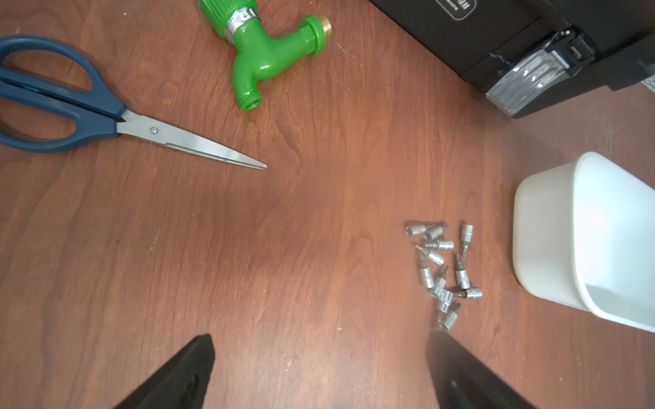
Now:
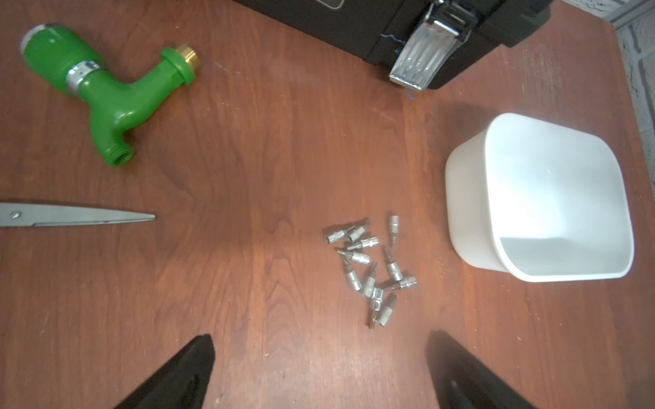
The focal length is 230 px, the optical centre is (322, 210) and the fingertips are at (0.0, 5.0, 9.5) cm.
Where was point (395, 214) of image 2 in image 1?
[470, 224]
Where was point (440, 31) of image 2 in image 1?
[553, 61]
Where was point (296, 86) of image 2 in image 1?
[400, 83]
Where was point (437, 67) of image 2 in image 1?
[533, 96]
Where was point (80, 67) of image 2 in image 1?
[243, 12]
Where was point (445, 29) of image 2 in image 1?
[558, 60]
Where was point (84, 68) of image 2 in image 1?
[245, 14]
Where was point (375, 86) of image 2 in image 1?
[464, 101]
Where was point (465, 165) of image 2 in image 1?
[545, 192]
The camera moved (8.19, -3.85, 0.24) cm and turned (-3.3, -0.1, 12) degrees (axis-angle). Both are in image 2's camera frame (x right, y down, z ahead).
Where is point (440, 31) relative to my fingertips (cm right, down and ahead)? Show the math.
Same point in image 1: (553, 61)
Lens distortion: small
Without the rotation = (553, 61) rotated by (3.3, 0.1, -12) degrees = (525, -7)
Disparity in x = 525 - 440 = 85 px
Pixels from centre = 525 - 322 = 203 px
Depth = (focal length * move right - pixels from centre * move ahead) / disparity = (230 * 8.19 - 203 * 0.24) / 85 = (1883.7 - 48.72) / 85 = 1834.98 / 85 = 21.6 cm
Right of the camera ≈ 11.1 cm
Down from the camera ≈ -15.9 cm
Offset = (right, down, depth) - fingertips = (11.1, -15.9, 21.6) - (0.0, 5.0, 9.5) = (11.1, -20.9, 12.1) cm
Would closing now pinch that exact spot? no
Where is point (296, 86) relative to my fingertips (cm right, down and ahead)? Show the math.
Same point in image 1: (400, 83)
Lens distortion: small
Without the rotation = (400, 83) rotated by (3.3, 0.1, -12) degrees = (373, 51)
Disparity in x = 373 - 296 = 77 px
Pixels from centre = 373 - 322 = 51 px
Depth = (focal length * move right - pixels from centre * move ahead) / disparity = (230 * 8.19 - 51 * 0.24) / 77 = (1883.7 - 12.24) / 77 = 1871.46 / 77 = 24.3 cm
Right of the camera ≈ -2.7 cm
Down from the camera ≈ -12.3 cm
Offset = (right, down, depth) - fingertips = (-2.7, -12.3, 24.3) - (0.0, 5.0, 9.5) = (-2.7, -17.3, 14.8) cm
Would closing now pinch that exact spot? no
